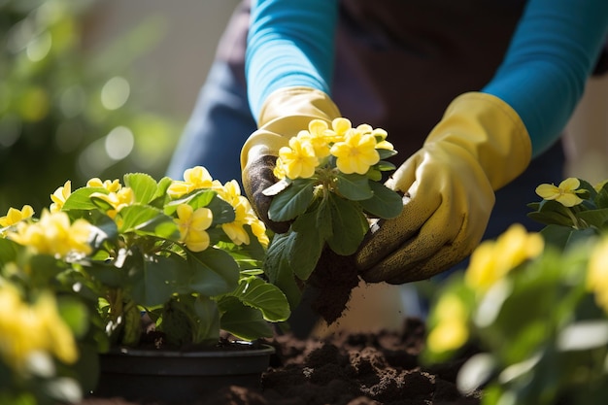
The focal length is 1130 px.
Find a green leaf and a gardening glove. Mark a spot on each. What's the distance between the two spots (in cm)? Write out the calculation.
Green leaf: at (282, 267), depth ≈ 95.9 cm
Gardening glove: at (447, 191), depth ≈ 98.2 cm
Difference across the image ≈ 15.6 cm
Depth difference = 98.2 − 95.9 = 2.3 cm
Distance = √(difference across the image² + depth difference²) = √(15.6² + 2.3²) = 15.8 cm
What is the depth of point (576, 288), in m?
0.665
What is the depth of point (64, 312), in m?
0.698
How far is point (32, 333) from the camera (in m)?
0.661
